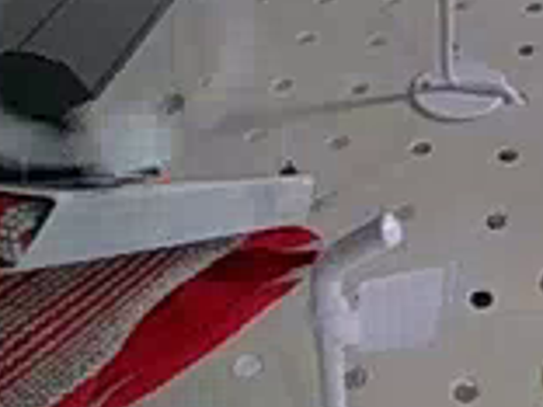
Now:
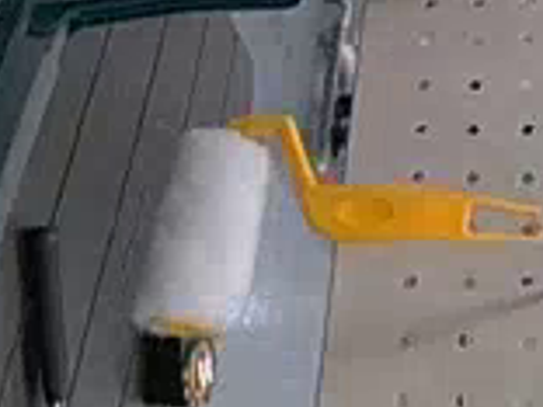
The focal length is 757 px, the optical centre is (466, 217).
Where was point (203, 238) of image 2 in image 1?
out of view
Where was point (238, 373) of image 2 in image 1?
out of view
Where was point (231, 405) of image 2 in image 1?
out of view
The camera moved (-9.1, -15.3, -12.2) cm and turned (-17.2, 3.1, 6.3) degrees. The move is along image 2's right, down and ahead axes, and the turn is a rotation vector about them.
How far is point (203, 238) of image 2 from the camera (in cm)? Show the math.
In image 1: out of view, so can't triangulate
Estimated depth ≈ 28.6 cm
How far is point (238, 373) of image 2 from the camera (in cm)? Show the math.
In image 1: out of view, so can't triangulate
Estimated depth ≈ 136.5 cm
